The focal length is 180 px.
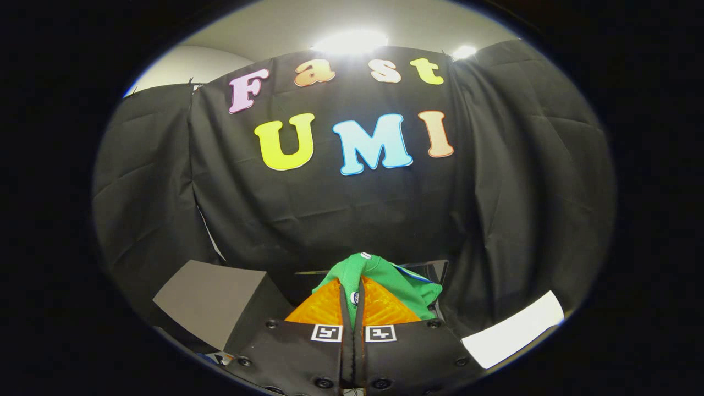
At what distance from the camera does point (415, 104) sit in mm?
787

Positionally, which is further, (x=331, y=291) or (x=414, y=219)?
(x=414, y=219)

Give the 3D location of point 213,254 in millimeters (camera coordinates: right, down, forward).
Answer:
(-895, 353, 820)

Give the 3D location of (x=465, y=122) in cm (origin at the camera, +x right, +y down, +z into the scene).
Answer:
(63.0, -55.1, 79.9)

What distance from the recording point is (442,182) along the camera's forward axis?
2.971 ft

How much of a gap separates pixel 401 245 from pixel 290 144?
87.3 centimetres

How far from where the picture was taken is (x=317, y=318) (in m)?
0.08

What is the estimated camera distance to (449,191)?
0.93 m

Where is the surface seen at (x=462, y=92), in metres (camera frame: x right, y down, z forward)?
(0.657, -0.809, 0.747)

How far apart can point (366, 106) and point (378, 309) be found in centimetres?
94.9

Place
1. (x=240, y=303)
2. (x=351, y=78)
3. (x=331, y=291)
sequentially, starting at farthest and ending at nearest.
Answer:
(x=351, y=78) → (x=240, y=303) → (x=331, y=291)

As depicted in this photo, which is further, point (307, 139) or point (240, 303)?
point (307, 139)

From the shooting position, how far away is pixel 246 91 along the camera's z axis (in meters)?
0.69

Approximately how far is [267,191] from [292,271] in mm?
576

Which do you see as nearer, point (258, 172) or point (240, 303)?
point (240, 303)

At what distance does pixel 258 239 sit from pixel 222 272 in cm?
56.5

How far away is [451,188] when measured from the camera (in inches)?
36.44

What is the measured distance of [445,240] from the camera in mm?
1018

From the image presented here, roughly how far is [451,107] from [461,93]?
16.0 centimetres

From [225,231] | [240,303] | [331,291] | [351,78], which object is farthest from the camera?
[225,231]

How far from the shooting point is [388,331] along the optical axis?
0.201 feet

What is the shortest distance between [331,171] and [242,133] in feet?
1.86

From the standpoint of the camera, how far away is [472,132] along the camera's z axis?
0.78 metres
